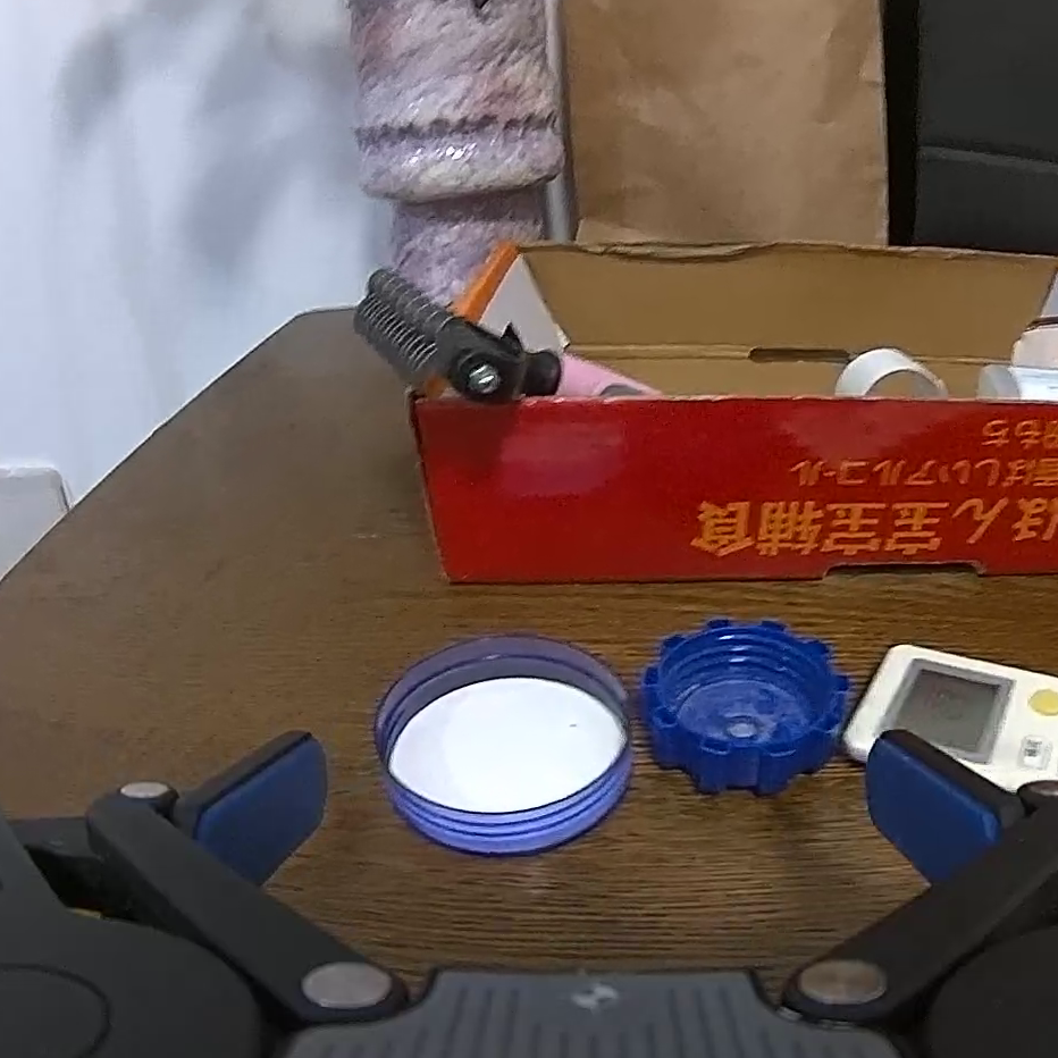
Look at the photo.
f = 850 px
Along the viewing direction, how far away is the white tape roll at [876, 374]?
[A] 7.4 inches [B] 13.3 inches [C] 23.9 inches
[B]
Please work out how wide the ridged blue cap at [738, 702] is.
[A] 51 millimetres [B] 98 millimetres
[A]
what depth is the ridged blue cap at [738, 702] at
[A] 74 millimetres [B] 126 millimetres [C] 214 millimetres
[C]
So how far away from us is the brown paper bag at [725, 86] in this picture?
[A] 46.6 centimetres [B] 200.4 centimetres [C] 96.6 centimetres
[A]
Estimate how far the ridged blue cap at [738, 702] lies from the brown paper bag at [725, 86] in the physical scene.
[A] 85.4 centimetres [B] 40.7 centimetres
[B]
